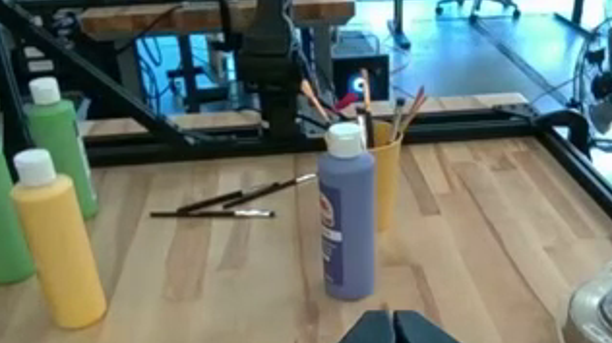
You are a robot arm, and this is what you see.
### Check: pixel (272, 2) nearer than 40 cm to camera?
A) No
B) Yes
A) No

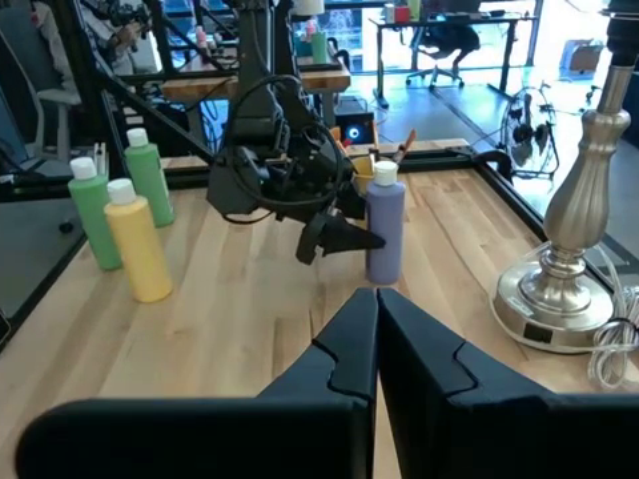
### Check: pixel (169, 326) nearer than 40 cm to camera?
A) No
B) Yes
A) No

